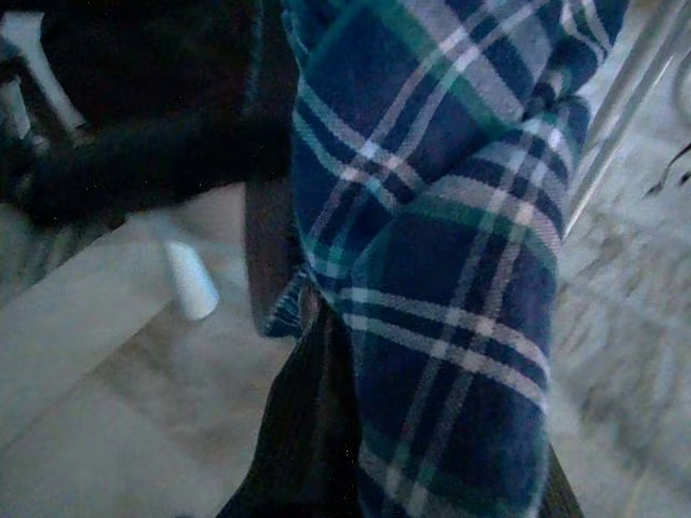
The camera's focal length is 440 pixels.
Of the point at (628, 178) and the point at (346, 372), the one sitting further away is the point at (628, 178).
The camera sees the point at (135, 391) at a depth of 81 cm.
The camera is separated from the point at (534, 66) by 6 cm.
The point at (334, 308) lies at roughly 7 cm from the camera.
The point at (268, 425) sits 6 cm from the camera.
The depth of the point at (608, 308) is 88 cm.
